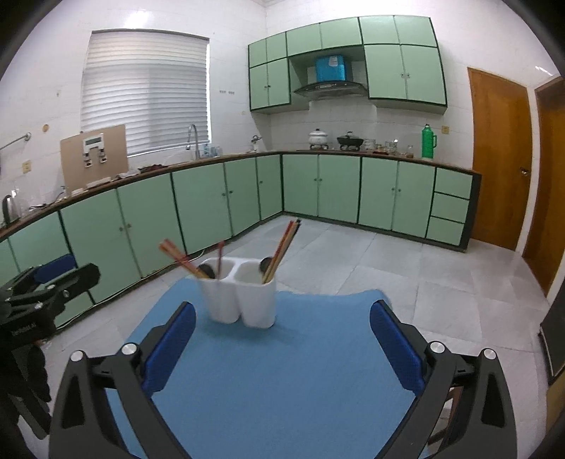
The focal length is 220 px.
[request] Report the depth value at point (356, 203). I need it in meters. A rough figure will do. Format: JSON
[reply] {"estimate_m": 2.1}
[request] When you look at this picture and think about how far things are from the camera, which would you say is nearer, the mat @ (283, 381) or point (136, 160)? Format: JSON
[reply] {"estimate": "mat @ (283, 381)"}
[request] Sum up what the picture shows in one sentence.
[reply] Black robotic arms or grippers extend over a blue surface holding white containers of utensils, in a kitchen with green cabinets.
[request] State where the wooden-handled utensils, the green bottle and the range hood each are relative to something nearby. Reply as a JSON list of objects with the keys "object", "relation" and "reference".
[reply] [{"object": "wooden-handled utensils", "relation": "in", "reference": "white containers"}, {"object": "green bottle", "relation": "on", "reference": "countertop"}, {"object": "range hood", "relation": "under", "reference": "green upper cabinets"}]
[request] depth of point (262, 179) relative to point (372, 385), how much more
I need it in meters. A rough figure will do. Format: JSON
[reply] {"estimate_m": 2.0}
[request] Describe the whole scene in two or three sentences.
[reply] A kitchen with pale green cabinets, a dark-edged countertop, white tiled walls and a window with closed blinds fills the background, with brown doors on the right. In front, white containers holding wooden-handled utensils stand on a blue surface. Black robotic arms or grippers reach in from the lower part of the view, and another black mechanism is at the left edge.
